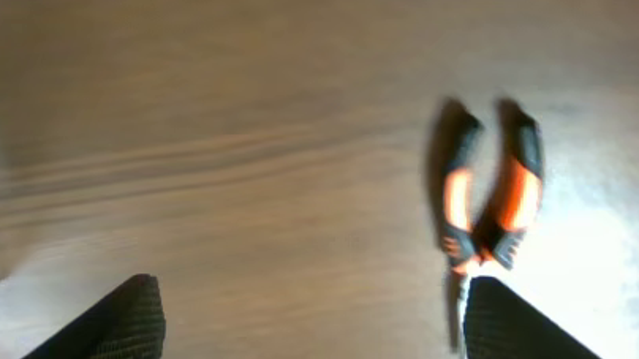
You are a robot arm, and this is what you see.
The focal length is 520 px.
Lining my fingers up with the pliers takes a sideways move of 9.9cm to the right.
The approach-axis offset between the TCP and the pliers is 17.0cm.
